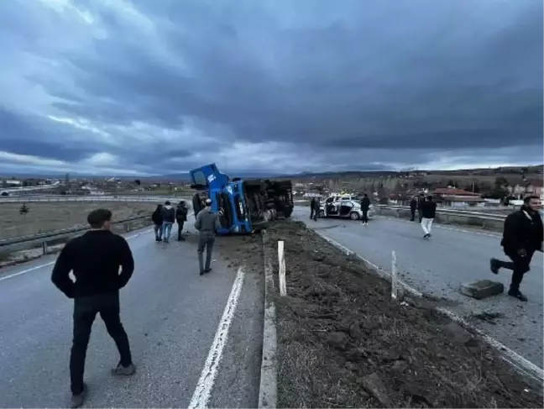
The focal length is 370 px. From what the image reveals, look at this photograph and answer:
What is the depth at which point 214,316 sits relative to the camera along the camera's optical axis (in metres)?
5.95

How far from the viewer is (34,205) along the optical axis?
207ft

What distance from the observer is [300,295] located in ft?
21.5

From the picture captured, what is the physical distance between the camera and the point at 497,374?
161 inches

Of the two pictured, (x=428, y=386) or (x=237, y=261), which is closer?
(x=428, y=386)

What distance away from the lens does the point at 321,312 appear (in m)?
5.64

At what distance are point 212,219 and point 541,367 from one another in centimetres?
708

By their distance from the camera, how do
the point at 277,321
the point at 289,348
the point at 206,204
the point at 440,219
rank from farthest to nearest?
the point at 440,219
the point at 206,204
the point at 277,321
the point at 289,348

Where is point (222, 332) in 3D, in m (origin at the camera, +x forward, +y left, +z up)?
(5.25, 0.70, -1.82)

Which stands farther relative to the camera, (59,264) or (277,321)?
(277,321)

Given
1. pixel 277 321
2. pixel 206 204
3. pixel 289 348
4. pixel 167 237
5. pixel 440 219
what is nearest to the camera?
pixel 289 348

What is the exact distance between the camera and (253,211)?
1778cm

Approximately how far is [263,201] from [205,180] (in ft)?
11.9

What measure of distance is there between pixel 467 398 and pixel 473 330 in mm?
2276

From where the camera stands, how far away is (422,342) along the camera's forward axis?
4.70 meters

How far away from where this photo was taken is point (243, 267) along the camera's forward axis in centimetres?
1007

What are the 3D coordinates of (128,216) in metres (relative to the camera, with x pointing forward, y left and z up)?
(36.72, 14.39, -1.17)

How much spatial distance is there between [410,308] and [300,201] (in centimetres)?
5620

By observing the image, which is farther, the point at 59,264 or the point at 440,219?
the point at 440,219

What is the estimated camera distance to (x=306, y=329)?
4.87 m

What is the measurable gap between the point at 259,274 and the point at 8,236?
70.3ft

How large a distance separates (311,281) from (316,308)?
1.54 metres

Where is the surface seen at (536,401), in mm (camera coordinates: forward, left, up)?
(3631, -2610, -1950)
